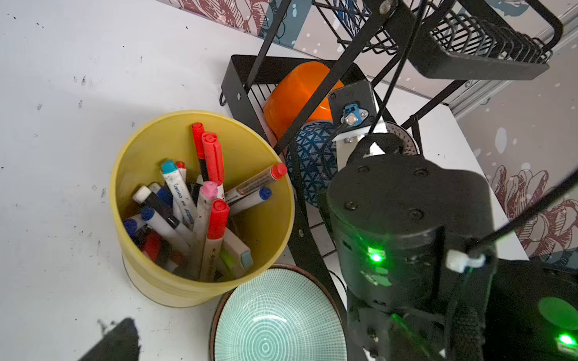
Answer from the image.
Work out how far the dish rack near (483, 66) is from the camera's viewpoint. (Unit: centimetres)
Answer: 21.1cm
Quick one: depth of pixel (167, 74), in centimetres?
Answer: 37.9cm
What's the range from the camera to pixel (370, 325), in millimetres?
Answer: 164mm
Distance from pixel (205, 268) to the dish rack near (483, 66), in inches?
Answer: 10.2in
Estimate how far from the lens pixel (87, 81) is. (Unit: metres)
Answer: 0.311m
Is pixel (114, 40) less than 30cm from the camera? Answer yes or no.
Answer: no
